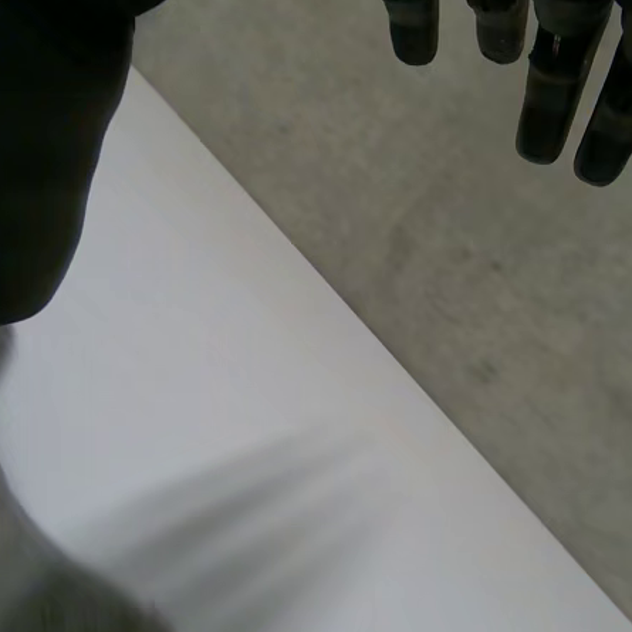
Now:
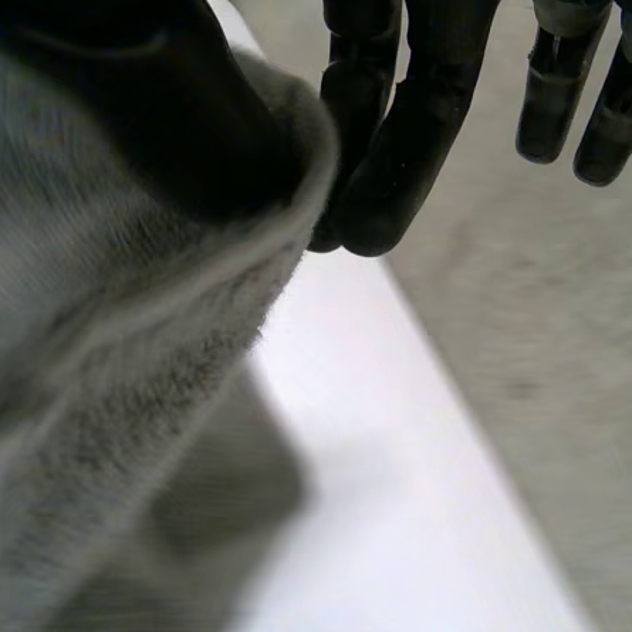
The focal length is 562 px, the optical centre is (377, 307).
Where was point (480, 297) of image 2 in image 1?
[430, 295]
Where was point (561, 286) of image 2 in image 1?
[504, 270]
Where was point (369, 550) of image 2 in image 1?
[387, 552]
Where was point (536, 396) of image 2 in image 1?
[501, 378]
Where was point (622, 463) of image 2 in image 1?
[592, 422]
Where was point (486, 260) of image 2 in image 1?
[429, 259]
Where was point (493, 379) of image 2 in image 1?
[457, 371]
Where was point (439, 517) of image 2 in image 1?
[440, 509]
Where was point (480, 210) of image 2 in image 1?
[415, 213]
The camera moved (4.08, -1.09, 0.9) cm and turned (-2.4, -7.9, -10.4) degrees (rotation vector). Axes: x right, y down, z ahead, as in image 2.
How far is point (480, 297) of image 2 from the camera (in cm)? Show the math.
Match in image 1: (430, 295)
Lens distortion: small
With the camera's turn undone = (430, 295) rotated by (2.4, 7.9, 10.4) degrees = (513, 288)
Shift in x = 513 − 480 = 33 px
Pixels from centre = 513 − 377 = 136 px
Depth = (focal length × move right − pixels from centre × move ahead) ÷ shift = (562 × 4.08 − 136 × 0.9) ÷ 33 = (2292.96 − 122.4) ÷ 33 = 2170.56 ÷ 33 = 65.8 cm
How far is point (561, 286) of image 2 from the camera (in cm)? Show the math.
Match in image 1: (504, 270)
Lens distortion: small
With the camera's turn undone = (504, 270) rotated by (2.4, 7.9, 10.4) degrees = (596, 276)
Shift in x = 596 − 561 = 35 px
Pixels from centre = 596 − 377 = 219 px
Depth = (focal length × move right − pixels from centre × move ahead) ÷ shift = (562 × 4.08 − 219 × 0.9) ÷ 35 = (2292.96 − 197.1) ÷ 35 = 2095.86 ÷ 35 = 59.9 cm
